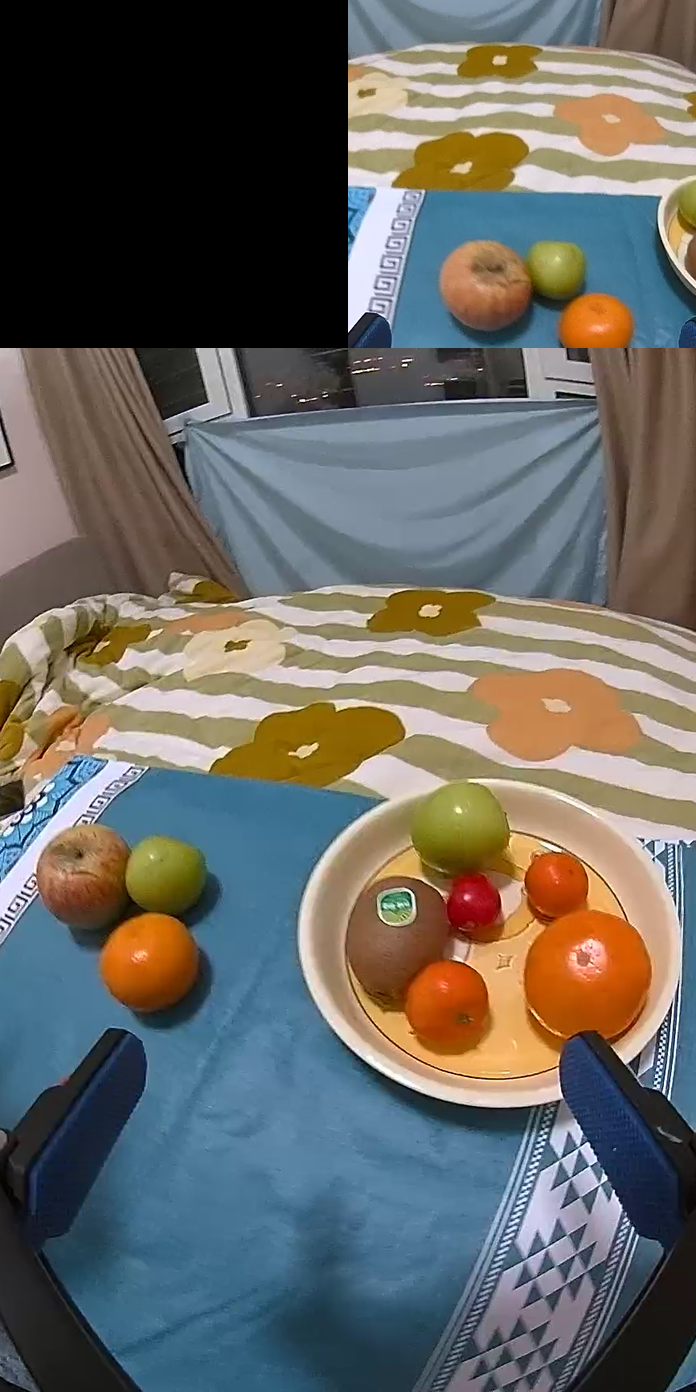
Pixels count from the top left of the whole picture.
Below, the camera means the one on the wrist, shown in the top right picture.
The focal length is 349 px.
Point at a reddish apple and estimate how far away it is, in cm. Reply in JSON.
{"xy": [485, 292], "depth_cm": 24.2}
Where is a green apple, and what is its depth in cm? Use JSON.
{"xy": [555, 269], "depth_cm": 27.9}
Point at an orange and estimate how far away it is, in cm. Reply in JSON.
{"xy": [595, 327], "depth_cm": 24.3}
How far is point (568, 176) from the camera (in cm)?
72.1
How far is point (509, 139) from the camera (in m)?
0.777
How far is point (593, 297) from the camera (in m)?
0.264
